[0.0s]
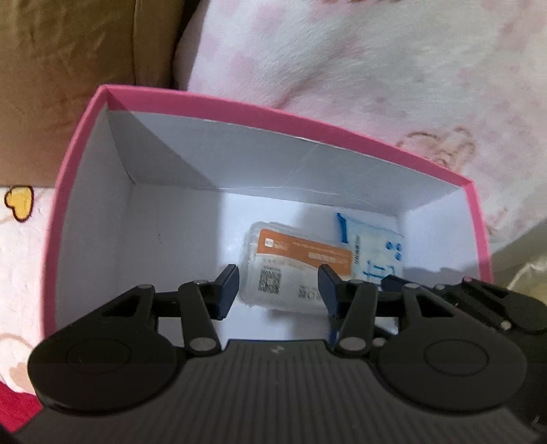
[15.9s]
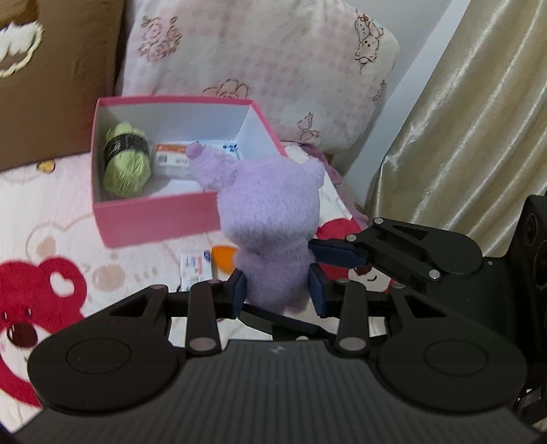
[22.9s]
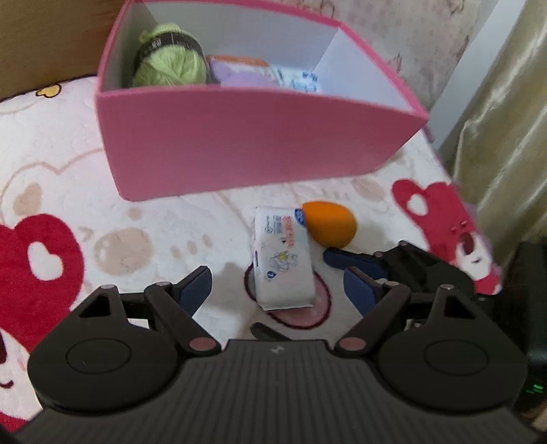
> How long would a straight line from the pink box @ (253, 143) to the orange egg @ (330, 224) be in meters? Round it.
0.10 m
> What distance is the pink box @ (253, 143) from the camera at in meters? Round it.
0.18 m
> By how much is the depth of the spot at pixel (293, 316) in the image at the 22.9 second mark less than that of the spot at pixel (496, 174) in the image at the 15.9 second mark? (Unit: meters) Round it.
0.34 m
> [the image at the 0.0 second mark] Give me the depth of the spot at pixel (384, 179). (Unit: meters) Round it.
0.18 m
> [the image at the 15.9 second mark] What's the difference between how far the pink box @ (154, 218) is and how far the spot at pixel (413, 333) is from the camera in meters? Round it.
0.23 m
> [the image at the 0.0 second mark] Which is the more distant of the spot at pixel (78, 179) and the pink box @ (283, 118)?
the pink box @ (283, 118)
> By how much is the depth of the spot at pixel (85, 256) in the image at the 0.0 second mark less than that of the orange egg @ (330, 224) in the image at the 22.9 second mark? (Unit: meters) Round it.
0.12 m
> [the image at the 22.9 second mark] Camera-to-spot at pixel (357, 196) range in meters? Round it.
0.28 m
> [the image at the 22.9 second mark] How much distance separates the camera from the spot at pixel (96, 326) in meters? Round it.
0.06 m
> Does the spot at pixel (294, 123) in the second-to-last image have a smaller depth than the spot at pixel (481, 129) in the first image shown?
no
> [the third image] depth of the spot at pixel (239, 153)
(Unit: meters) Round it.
0.18 m
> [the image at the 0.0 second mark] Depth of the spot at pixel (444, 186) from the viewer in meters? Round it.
0.20 m
